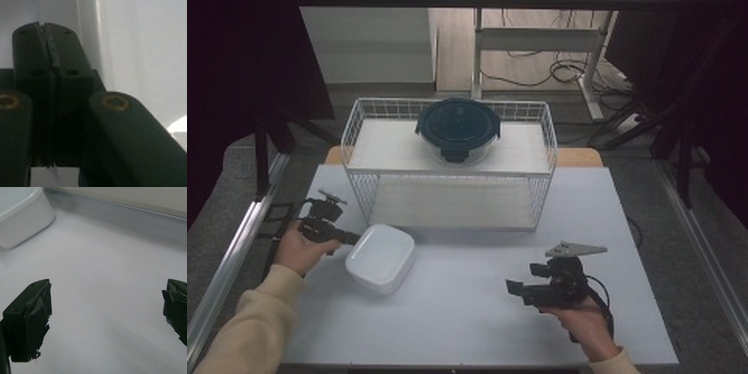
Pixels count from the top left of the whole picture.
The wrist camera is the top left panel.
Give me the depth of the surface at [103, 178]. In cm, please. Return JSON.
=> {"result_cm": 7.9}
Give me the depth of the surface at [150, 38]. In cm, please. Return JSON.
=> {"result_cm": 17.0}
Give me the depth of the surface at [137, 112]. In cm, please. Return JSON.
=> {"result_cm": 8.1}
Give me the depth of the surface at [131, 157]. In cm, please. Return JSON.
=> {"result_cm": 6.7}
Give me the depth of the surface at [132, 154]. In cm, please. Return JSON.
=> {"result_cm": 6.8}
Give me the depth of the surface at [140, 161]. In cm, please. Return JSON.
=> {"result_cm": 6.6}
